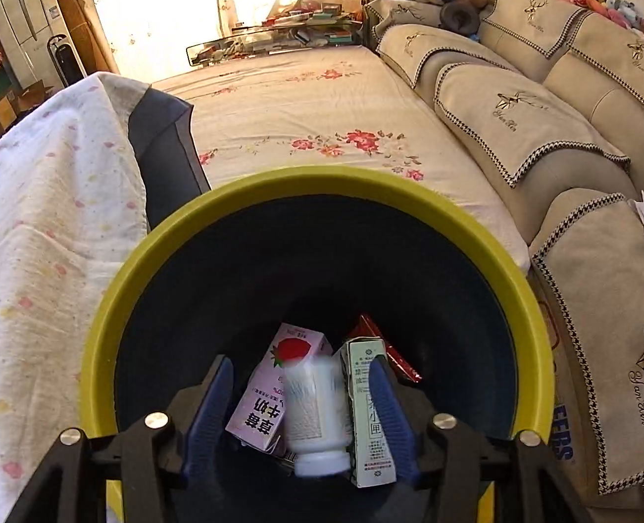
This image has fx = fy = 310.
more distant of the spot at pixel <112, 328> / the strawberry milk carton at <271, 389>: strawberry milk carton at <271, 389>
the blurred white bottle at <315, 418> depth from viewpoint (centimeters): 19.6
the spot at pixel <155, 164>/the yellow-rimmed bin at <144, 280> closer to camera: yellow-rimmed bin at <144, 280>
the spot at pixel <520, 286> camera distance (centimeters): 12.8
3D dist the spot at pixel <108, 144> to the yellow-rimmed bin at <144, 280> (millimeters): 162
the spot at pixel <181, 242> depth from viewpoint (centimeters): 16.5
